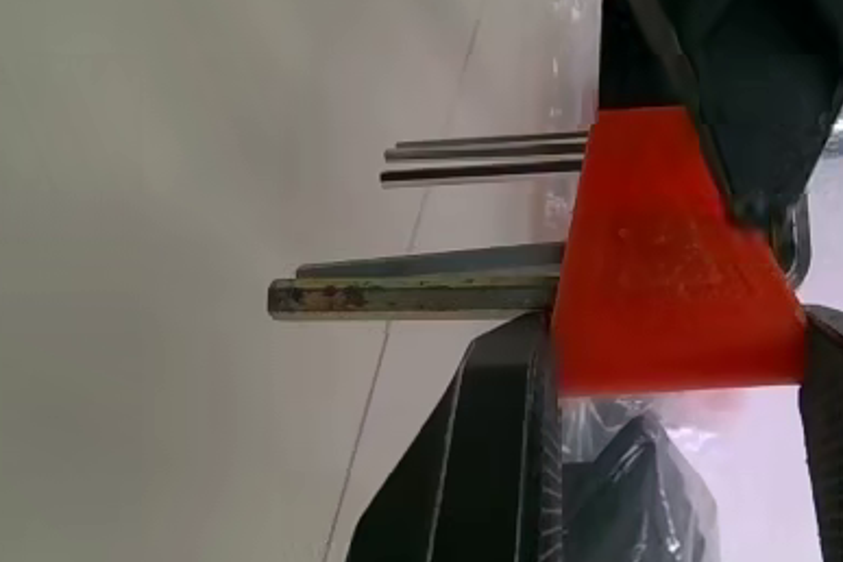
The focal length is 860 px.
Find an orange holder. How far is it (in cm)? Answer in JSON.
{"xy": [674, 279], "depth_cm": 9.8}
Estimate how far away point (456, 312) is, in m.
0.11
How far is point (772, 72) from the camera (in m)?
0.08
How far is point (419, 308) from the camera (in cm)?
10.6
